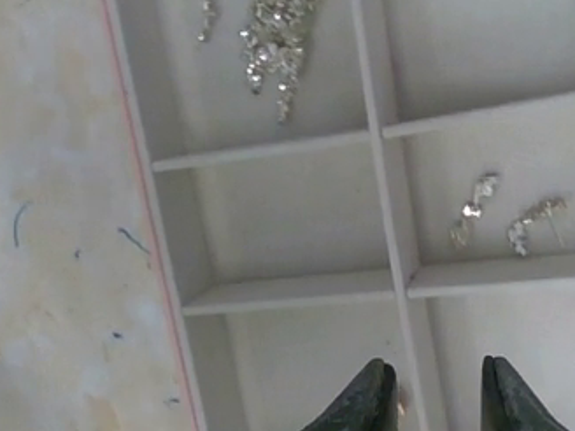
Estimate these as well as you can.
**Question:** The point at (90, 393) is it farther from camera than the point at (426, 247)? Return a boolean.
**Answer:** True

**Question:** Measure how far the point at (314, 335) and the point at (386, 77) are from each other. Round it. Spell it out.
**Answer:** Ten centimetres.

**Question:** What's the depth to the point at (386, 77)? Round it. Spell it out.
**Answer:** Twenty-five centimetres.

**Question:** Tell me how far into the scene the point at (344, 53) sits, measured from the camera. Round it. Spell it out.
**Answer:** Twenty-six centimetres.

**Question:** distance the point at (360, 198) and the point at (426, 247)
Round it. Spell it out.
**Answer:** Three centimetres.

